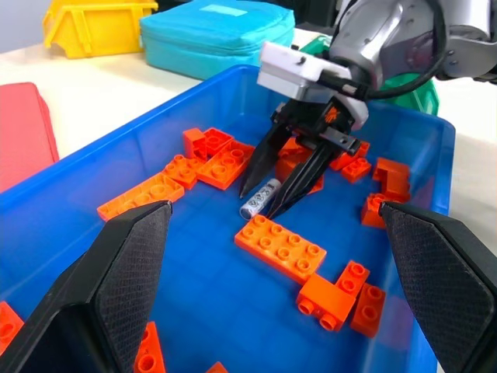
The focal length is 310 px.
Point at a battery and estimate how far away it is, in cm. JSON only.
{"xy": [261, 198], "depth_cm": 24.8}
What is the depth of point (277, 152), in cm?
27.9
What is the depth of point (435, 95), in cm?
37.4
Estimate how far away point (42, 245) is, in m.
0.20
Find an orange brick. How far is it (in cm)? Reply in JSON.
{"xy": [290, 254], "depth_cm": 20.9}
